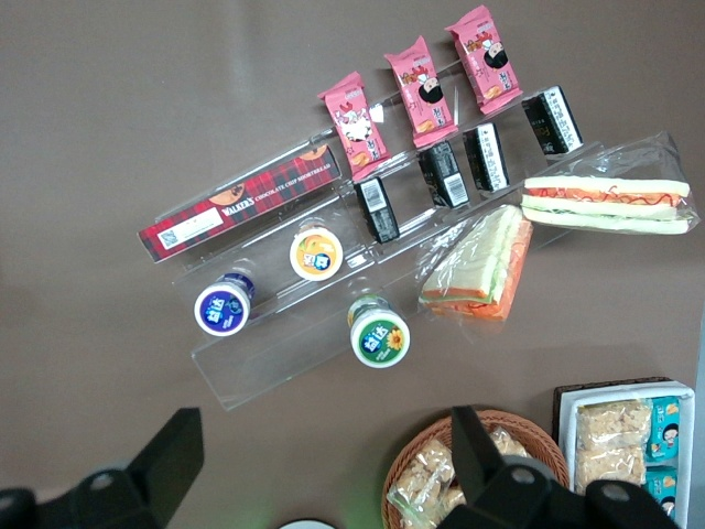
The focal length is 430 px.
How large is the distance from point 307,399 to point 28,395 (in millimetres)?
400

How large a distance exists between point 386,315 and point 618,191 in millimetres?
256

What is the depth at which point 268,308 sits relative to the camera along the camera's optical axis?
516 mm

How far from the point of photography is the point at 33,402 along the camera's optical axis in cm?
60.6

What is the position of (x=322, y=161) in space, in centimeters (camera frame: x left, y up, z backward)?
(4.0, 11.7, -48.1)

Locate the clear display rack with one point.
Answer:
[331, 331]

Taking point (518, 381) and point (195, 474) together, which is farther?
point (518, 381)

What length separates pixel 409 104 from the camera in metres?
0.527

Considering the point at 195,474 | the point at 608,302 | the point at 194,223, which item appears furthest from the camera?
the point at 608,302

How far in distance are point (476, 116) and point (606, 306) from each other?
36.5cm

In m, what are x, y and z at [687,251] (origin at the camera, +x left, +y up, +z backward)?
(-0.524, 0.021, -0.667)

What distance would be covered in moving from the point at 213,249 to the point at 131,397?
0.257 m

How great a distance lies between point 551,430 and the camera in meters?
0.694

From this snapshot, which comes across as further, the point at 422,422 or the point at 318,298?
the point at 422,422

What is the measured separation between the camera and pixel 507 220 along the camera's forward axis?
1.473 feet

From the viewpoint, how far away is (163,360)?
2.014 feet

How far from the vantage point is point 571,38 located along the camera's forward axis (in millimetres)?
595

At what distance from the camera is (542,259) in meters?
0.644
